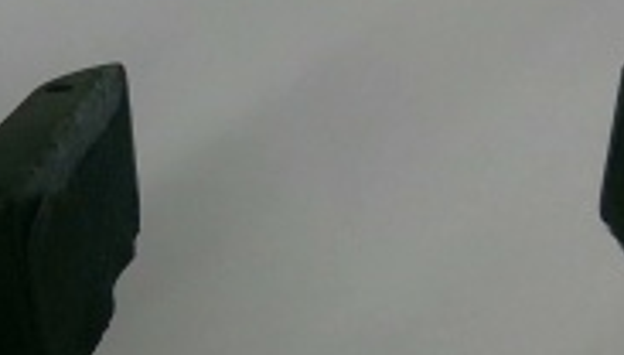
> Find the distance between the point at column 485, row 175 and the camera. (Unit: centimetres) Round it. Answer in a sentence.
The z-distance from the camera to the point at column 485, row 175 is 23 centimetres.
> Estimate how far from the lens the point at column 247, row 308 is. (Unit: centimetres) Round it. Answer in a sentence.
The distance between the lens and the point at column 247, row 308 is 22 centimetres.
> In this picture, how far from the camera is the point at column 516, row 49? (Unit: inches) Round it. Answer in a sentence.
Relative to the camera, the point at column 516, row 49 sits at a depth of 10 inches.
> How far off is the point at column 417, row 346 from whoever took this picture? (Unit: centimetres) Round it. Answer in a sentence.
The camera sees the point at column 417, row 346 at a depth of 22 centimetres.
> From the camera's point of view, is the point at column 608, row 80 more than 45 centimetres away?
No.
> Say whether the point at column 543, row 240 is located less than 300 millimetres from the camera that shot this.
Yes.
